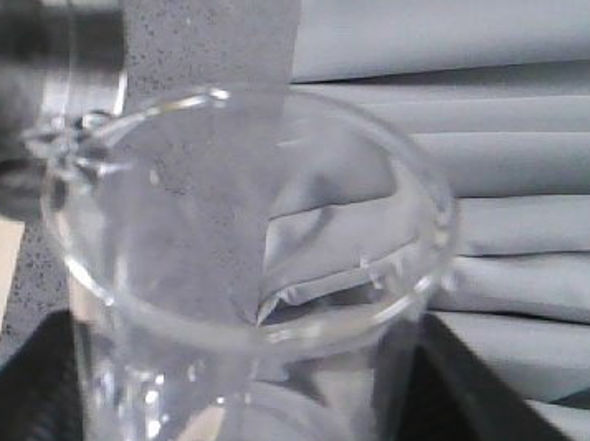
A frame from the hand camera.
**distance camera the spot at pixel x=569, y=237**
55.8cm.

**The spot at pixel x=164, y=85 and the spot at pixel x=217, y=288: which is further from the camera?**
The spot at pixel x=164, y=85.

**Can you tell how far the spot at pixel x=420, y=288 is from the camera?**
11.9cm.

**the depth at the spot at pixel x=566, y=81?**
63.8cm.

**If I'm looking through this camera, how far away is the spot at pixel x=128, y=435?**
10.5cm.

